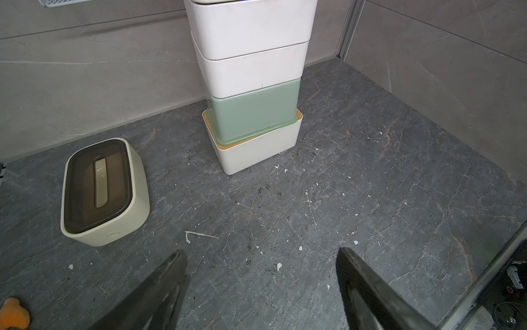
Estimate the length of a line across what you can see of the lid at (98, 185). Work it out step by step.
Actual span ≈ 12.0 cm
Opposite edges: (64, 187), (131, 184)
Apparent span = sqrt((131 - 64)^2 + (187 - 184)^2) = 67 px
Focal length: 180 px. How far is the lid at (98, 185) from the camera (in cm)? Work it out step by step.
Distance = focal length * actual span / apparent span = 180 * 12.0 / 67 = 32.2 cm
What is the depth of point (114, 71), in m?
0.484
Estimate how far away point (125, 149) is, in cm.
40.4
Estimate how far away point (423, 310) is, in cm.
30.6
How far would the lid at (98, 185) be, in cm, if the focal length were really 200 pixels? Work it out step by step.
Distance = focal length * actual span / apparent span = 200 * 12.0 / 67 = 35.8 cm
